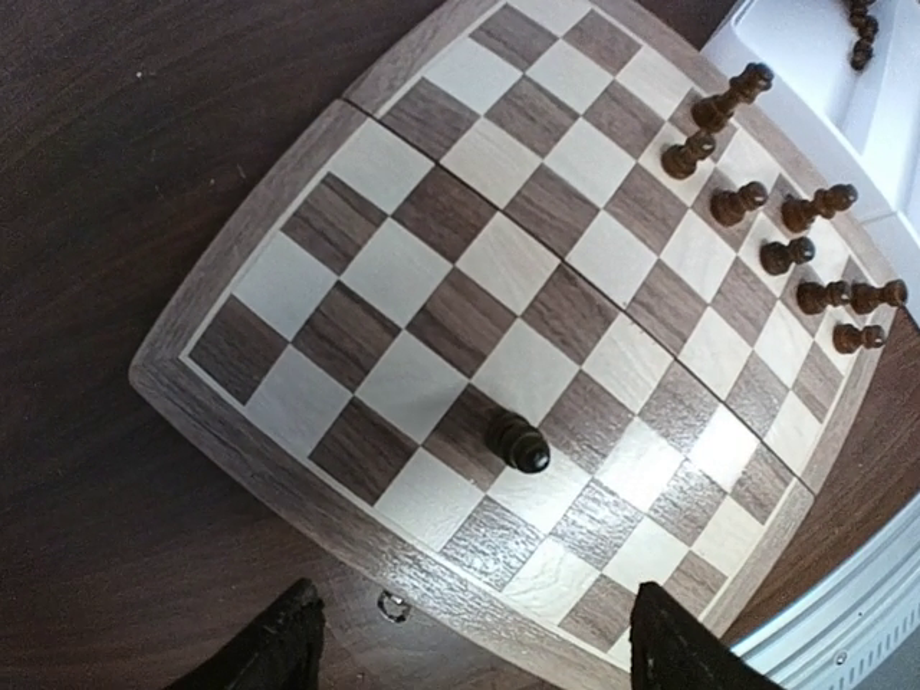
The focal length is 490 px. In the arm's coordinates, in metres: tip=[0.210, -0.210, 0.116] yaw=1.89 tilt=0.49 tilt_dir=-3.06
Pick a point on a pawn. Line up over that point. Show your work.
Pawn: pixel (778, 258)
Where the gripper would land: (450, 514)
Gap right in the picture ≈ 0.144 m
Gap up in the picture ≈ 0.103 m
Picture right, in the arm's axes = (cos(yaw), sin(yaw)) = (cos(1.89), sin(1.89)) = (-0.314, 0.949)
Picture up, in the arm's axes = (-sin(yaw), cos(yaw)) = (-0.949, -0.314)
Move = gap right × picture right + gap up × picture up = 0.144 × (-0.314, 0.949) + 0.103 × (-0.949, -0.314) = (-0.143, 0.104) m
New position = tip + move = (0.210, -0.210) + (-0.143, 0.104) = (0.067, -0.106) m
Length of the move = √((-0.143)² + 0.104²) = 0.177 m
Lined up before moving (within 0.02 m)? 0.177 ≥ 0.02, so no
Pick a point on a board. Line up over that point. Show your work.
Board: pixel (470, 245)
Where the gripper would land: (450, 514)
Gap right in the picture ≈ 0.007 m
Gap up in the picture ≈ 0.100 m
Picture right, in the arm's axes = (cos(yaw), sin(yaw)) = (cos(1.89), sin(1.89)) = (-0.314, 0.949)
Picture up, in the arm's axes = (-sin(yaw), cos(yaw)) = (-0.949, -0.314)
Move = gap right × picture right + gap up × picture up = 0.007 × (-0.314, 0.949) + 0.100 × (-0.949, -0.314) = (-0.097, -0.025) m
New position = tip + move = (0.210, -0.210) + (-0.097, -0.025) = (0.113, -0.235) m
Length of the move = √((-0.097)² + (-0.025)²) = 0.100 m
Lined up before moving (within 0.02 m)? 0.100 ≥ 0.02, so no
